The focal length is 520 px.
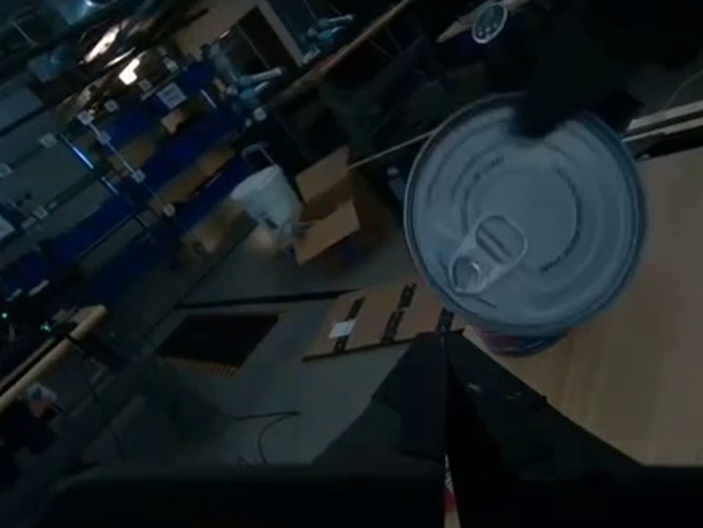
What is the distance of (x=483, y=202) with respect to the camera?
22.9cm

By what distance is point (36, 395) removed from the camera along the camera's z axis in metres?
2.276

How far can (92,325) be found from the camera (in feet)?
7.485

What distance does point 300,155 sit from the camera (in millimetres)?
3866

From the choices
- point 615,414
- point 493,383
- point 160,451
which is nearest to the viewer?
point 493,383

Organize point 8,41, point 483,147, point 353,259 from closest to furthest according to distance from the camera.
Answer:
point 483,147 → point 353,259 → point 8,41

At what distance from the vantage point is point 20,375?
7.053 ft

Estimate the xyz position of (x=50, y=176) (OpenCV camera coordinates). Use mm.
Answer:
(-2273, -665, 4198)

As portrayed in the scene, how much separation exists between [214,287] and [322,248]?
1.552 meters

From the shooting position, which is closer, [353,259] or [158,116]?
[353,259]

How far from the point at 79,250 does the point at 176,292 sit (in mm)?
763

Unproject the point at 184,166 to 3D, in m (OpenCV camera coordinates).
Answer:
(-1.348, -0.791, 4.411)

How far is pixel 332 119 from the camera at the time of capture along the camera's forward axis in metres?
3.751

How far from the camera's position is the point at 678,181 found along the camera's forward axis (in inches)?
16.05

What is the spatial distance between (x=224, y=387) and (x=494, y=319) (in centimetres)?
288.3

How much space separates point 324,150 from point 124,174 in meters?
1.747

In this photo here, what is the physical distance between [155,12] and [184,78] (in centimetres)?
57.3

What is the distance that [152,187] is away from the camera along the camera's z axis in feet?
14.555

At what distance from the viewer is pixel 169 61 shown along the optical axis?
4489 mm

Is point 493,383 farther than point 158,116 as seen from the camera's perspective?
No

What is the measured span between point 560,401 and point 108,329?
8.336 ft

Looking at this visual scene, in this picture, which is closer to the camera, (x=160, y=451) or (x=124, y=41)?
(x=160, y=451)

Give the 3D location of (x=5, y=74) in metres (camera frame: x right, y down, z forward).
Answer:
(-2.533, -1.392, 4.106)
